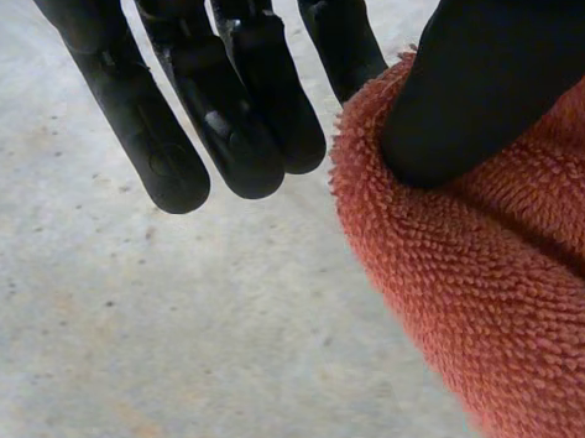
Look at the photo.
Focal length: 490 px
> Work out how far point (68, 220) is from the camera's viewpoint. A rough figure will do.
70 cm
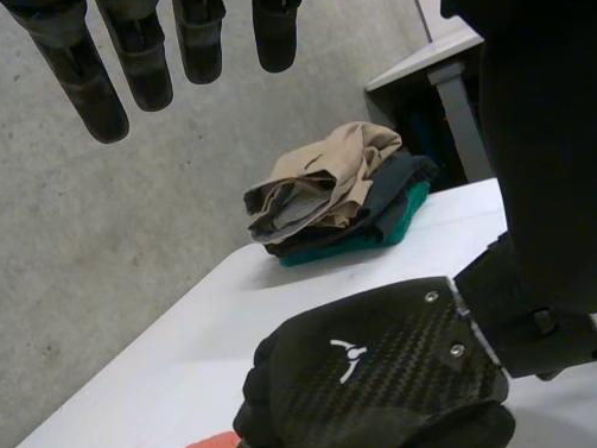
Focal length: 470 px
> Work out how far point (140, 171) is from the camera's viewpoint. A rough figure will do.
85 cm
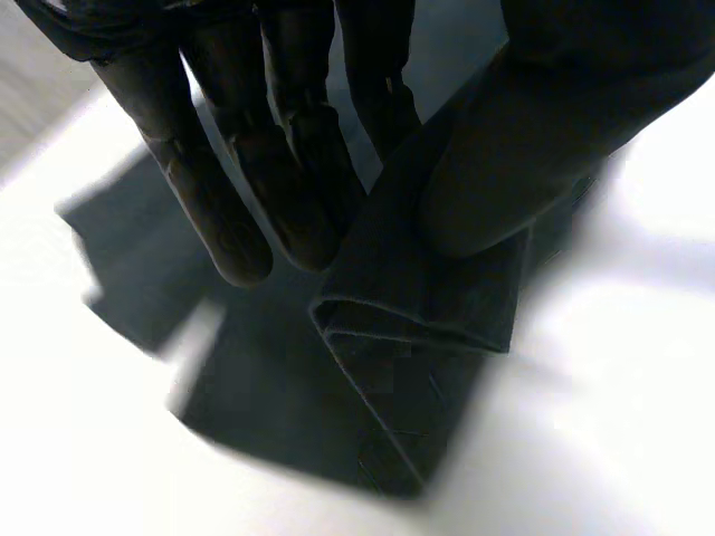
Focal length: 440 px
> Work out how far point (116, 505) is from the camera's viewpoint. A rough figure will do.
20 cm
